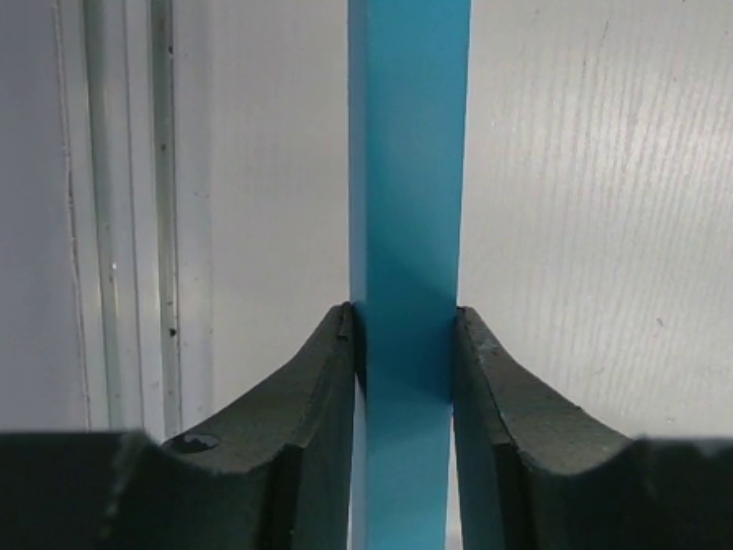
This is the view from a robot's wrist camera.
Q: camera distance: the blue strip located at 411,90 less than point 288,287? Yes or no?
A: Yes
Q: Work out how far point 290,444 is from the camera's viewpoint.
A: 7.6 centimeters
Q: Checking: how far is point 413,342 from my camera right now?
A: 12.9 centimeters
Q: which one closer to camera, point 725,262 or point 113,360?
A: Point 725,262
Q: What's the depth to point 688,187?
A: 22.5 centimeters
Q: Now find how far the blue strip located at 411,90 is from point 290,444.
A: 6.6 centimeters
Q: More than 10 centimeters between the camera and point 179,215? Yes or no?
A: Yes
